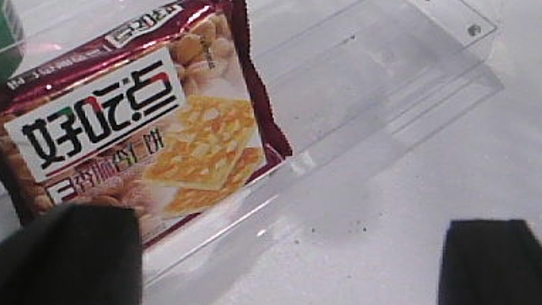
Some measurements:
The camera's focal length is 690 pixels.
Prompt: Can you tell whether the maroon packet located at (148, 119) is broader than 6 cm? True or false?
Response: true

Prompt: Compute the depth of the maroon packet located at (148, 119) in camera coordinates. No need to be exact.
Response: The depth of the maroon packet located at (148, 119) is 34 cm.

